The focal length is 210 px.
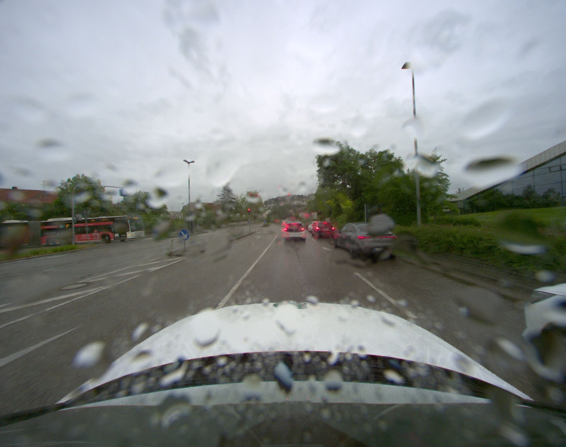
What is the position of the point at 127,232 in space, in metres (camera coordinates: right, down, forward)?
(-17.72, 1.08, 23.51)

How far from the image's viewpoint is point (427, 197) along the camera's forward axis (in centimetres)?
1339

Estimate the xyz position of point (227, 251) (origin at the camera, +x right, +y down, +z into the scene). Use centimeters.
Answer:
(-315, 154, 1122)

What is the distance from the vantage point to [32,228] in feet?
76.7

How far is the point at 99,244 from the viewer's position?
59.2 ft

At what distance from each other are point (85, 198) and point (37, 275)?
134ft

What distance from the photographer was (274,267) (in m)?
7.14

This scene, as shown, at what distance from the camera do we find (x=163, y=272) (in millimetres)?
6707

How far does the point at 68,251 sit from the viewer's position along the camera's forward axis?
13.5m

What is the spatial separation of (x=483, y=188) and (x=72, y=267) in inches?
2884

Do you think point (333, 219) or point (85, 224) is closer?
point (85, 224)

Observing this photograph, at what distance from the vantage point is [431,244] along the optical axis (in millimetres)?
8863

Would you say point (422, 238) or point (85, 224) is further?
point (85, 224)

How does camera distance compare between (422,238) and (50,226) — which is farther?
(50,226)

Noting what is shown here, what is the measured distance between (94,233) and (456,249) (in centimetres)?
3162

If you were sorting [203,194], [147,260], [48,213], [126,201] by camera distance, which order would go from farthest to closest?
[126,201]
[48,213]
[203,194]
[147,260]

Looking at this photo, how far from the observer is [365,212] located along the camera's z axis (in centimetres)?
1792

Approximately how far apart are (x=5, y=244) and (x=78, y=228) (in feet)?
22.1

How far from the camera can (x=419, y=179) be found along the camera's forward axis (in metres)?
13.2

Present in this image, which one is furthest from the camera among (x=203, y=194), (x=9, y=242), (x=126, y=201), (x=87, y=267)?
(x=126, y=201)

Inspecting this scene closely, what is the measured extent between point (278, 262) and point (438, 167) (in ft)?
95.2

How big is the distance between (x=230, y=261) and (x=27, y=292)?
206 inches

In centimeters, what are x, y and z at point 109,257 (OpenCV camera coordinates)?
(-853, 168, 1018)
